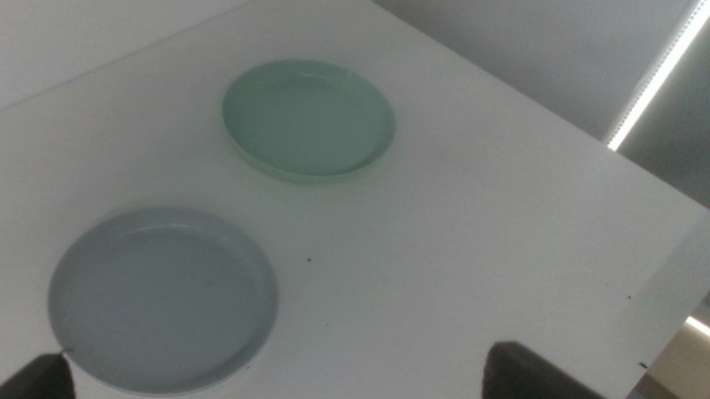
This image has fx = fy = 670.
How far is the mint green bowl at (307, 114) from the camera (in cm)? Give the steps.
Real size ≈ 17.8 cm
Edges: (224, 120), (394, 120)
Size in pixels = 394 − 224 = 170 px
Depth = focal length × real size ÷ size in pixels = 670 × 17.8 ÷ 170 = 70.2 cm
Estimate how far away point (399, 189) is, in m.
0.660
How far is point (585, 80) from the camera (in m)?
0.836
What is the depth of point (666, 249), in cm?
63.1
